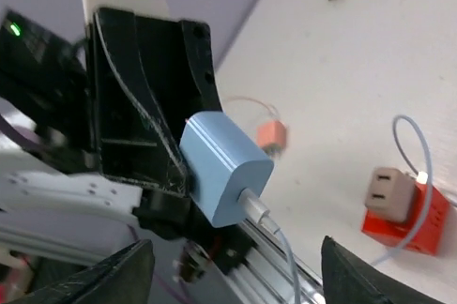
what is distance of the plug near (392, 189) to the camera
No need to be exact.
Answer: Around 12 inches
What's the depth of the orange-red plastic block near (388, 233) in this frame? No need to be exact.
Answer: Around 14 inches
